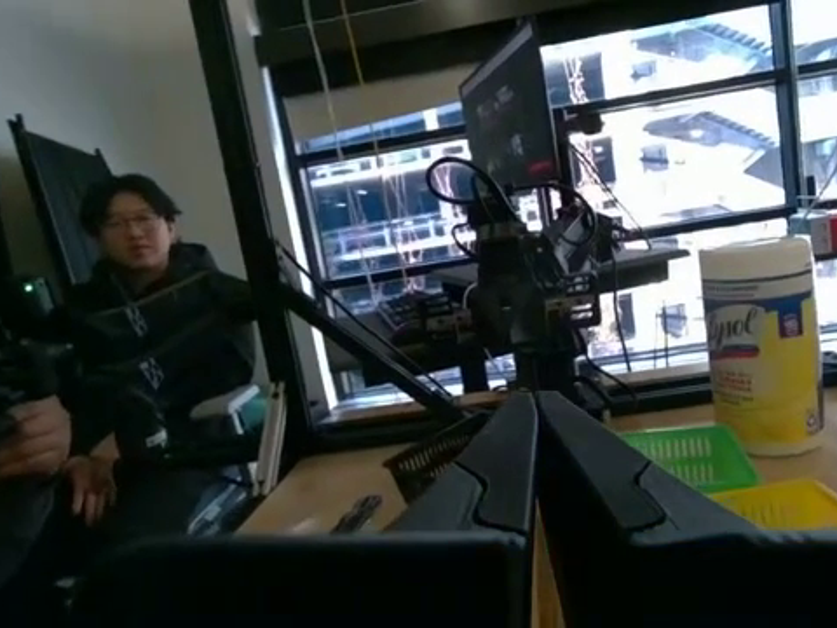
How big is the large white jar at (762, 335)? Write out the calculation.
Real span ~ 20.9 cm
Endpoints: (754, 241), (774, 456)
Apparent span = sqrt((774 - 754)**2 + (456 - 241)**2) = 216 px
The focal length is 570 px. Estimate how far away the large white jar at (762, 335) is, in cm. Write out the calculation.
Depth = focal length * real span / apparent span = 570 * 20.9 / 216 = 55.2 cm
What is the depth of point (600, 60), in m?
3.32
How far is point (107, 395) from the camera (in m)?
0.77
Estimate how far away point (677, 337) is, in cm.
330.3
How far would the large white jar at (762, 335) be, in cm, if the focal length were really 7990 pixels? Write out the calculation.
Depth = focal length * real span / apparent span = 7990 * 20.9 / 216 = 773.1 cm
